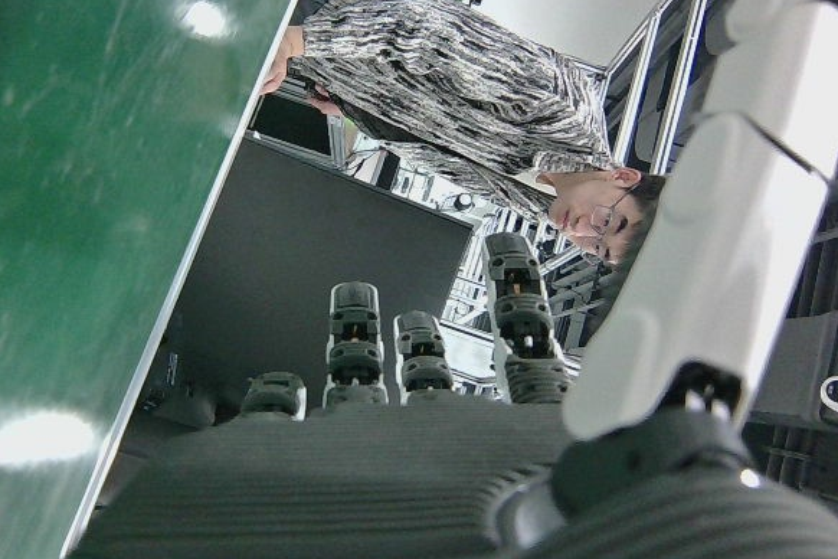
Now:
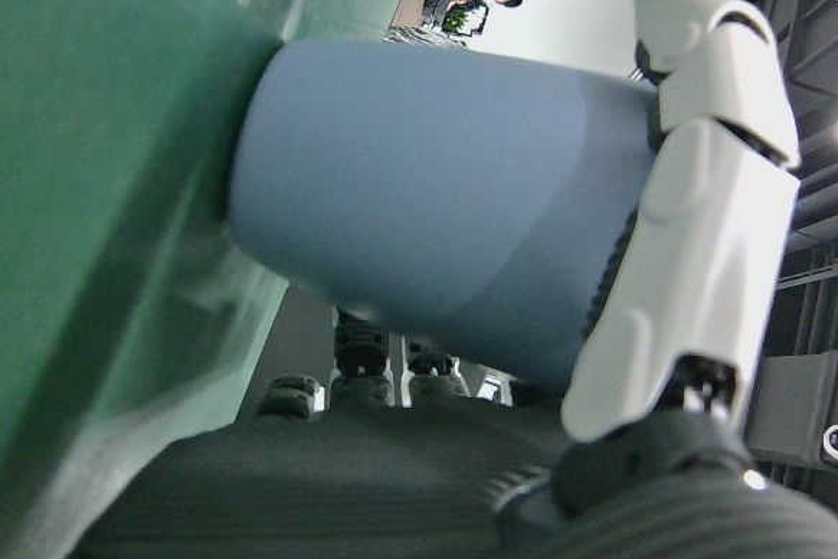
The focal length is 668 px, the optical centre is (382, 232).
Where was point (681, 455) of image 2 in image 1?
on the gripper
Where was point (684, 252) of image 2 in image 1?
moved
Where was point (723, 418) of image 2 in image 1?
on the gripper
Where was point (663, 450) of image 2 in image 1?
on the gripper
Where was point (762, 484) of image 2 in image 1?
on the gripper
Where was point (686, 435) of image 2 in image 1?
on the gripper
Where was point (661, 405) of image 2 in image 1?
on the gripper
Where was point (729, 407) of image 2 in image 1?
on the gripper
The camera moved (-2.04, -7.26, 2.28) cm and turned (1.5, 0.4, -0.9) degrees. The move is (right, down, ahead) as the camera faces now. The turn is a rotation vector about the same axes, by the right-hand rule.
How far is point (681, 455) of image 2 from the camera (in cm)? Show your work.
In image 1: it moves with the camera, so can't triangulate
Estimated depth: about 6.7 cm
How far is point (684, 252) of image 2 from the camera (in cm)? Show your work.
In image 1: it moved, so can't triangulate
Estimated depth: about 7.4 cm
